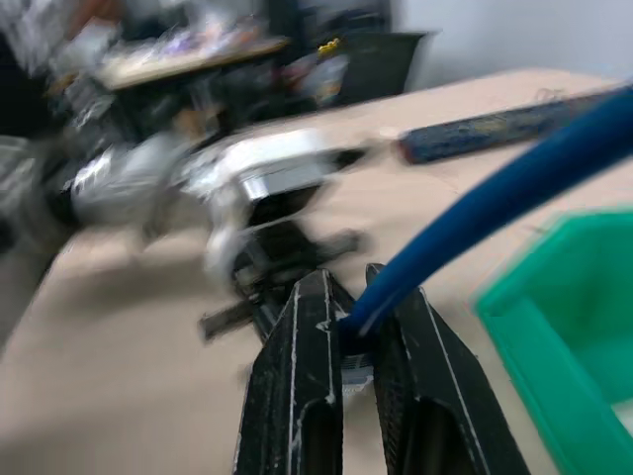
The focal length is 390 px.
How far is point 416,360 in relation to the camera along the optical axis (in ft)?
0.207

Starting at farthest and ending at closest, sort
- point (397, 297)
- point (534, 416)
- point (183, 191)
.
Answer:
point (183, 191) > point (534, 416) > point (397, 297)

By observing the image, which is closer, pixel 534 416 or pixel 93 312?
pixel 534 416

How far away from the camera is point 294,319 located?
7.2 cm

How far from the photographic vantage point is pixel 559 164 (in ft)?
0.140

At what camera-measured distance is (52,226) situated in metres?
0.277

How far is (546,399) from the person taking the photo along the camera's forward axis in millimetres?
178

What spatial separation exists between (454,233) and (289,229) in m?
0.176

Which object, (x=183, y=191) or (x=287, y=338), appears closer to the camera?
(x=287, y=338)

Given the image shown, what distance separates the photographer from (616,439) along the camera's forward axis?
5.62 inches

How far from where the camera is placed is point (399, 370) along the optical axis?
0.063 m

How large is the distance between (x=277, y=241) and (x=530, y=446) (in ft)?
0.522

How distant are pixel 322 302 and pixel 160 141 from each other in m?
0.235

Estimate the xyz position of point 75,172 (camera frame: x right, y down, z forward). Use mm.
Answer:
(-168, -46, 275)

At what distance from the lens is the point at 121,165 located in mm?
261

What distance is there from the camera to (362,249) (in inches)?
11.74

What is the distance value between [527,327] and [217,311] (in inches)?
7.59

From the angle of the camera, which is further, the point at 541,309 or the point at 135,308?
the point at 135,308

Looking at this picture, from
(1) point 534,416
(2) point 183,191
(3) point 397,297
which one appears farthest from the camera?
(2) point 183,191

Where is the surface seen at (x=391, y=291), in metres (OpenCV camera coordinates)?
(0.013, 0.009, 0.063)

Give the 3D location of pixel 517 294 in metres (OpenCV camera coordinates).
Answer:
(0.106, 0.029, 0.198)

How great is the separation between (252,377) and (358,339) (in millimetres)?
21

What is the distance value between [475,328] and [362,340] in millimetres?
189
